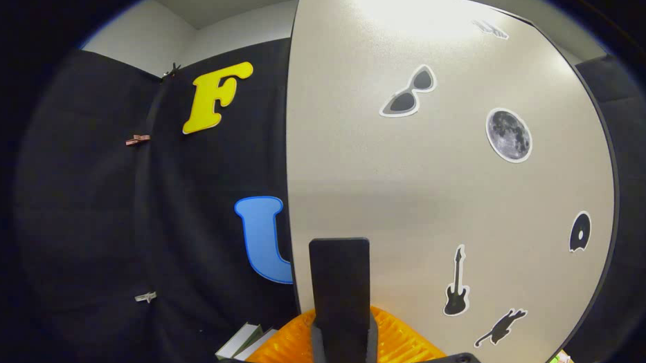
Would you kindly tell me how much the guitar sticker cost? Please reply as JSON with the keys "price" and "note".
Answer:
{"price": null, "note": "The price can't be told from the photo."}
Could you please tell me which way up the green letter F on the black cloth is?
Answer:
The letter F is yellow, and it's upright, slightly tilted.
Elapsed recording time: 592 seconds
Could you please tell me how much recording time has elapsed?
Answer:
592 seconds
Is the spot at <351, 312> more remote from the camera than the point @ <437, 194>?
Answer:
no
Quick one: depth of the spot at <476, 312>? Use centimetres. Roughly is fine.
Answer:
approx. 11 cm
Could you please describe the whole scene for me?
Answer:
A pale board with several black, white and grey stickers on it fills much of the view, next to black cloth with large colourful letters. A black object with orange parts on either side reaches in from the bottom, and the edges of the picture are dark and curved.
